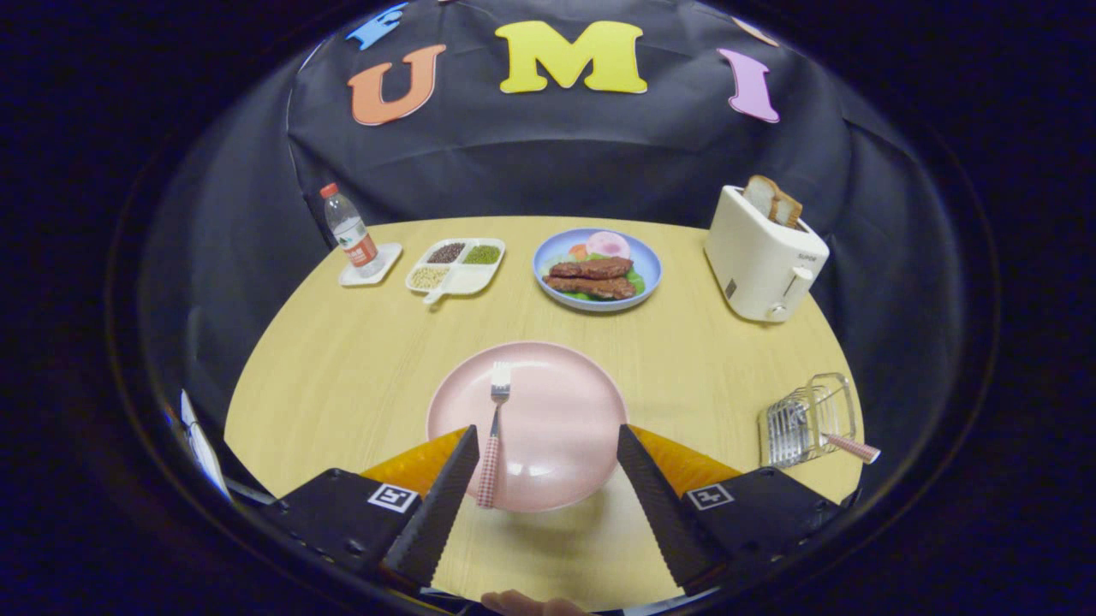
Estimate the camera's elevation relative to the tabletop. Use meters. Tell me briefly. The camera is at 0.278 metres.
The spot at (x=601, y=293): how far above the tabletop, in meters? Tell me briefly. Its height is 0.034 metres.
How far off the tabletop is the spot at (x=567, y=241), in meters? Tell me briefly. Its height is 0.032 metres.
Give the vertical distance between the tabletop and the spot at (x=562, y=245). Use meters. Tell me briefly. Its height is 0.028 metres.
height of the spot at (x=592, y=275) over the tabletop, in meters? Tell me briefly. Its height is 0.039 metres.
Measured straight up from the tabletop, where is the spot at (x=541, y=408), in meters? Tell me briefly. It's 0.000 metres up.
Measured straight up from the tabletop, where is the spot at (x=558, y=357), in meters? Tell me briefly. Its height is 0.016 metres.
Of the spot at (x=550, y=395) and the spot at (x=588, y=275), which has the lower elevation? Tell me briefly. The spot at (x=550, y=395) is lower.
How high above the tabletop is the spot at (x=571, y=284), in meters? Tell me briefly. Its height is 0.033 metres.
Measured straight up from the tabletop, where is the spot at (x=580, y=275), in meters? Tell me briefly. It's 0.034 metres up.
